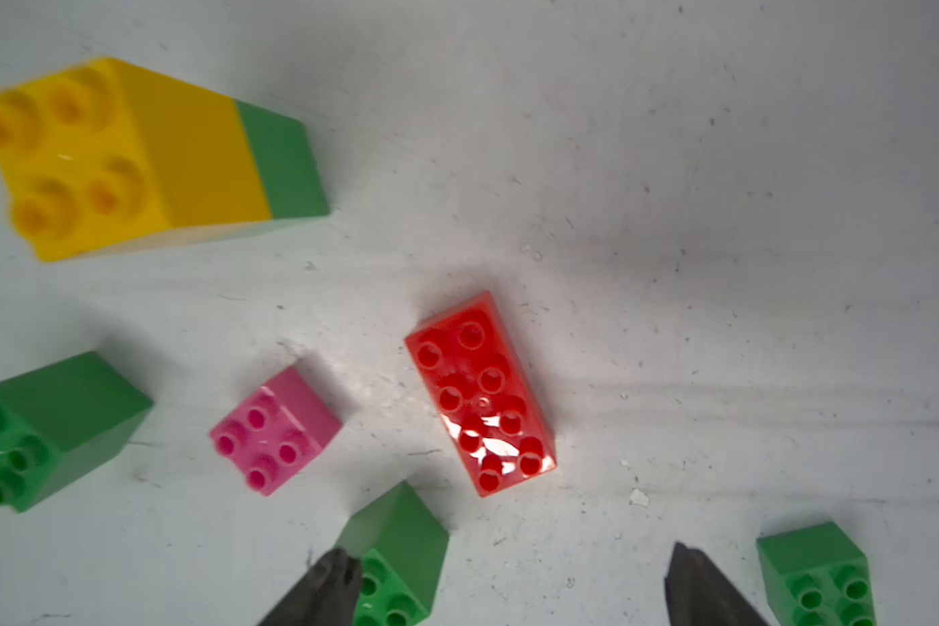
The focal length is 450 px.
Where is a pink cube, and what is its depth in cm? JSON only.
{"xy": [282, 426], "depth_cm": 16.7}
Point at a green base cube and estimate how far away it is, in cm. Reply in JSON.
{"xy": [813, 561], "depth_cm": 17.1}
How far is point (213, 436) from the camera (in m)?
0.17
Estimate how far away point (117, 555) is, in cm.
20.6
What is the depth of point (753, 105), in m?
0.15
